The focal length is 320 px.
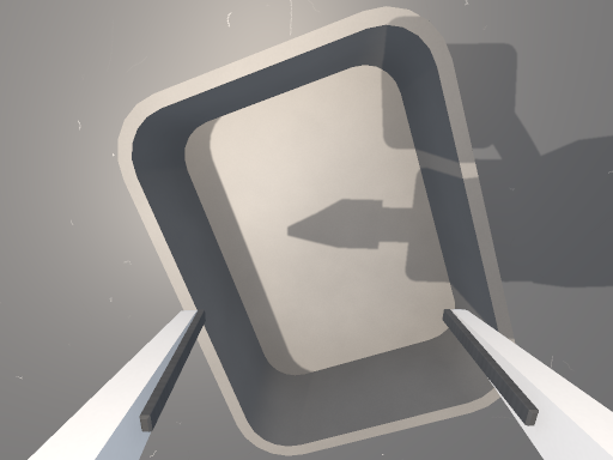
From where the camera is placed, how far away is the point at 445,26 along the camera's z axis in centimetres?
15.6

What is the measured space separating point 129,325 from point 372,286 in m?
0.15

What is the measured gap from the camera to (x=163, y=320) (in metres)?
0.20

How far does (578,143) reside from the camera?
0.17m

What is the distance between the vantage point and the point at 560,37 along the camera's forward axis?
0.16 m

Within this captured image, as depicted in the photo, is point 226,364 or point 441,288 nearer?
point 226,364

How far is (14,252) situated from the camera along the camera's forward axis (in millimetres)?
191

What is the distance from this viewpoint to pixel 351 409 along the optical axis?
6.37 inches

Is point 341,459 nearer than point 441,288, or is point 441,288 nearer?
point 441,288

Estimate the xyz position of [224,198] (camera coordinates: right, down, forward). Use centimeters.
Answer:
(-4.5, -1.8, 17.6)

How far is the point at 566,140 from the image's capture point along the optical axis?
166 millimetres

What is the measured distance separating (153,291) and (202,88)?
0.429 feet

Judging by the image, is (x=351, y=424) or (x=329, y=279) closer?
(x=351, y=424)

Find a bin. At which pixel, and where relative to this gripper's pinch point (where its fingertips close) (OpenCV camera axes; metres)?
(325, 230), offset (0.004, -0.027, 0.075)

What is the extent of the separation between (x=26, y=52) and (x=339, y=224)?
0.19 m

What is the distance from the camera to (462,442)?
212mm

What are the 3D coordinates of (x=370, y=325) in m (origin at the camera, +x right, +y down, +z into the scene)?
(0.038, 0.057, 0.191)

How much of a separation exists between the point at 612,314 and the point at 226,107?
24.6cm
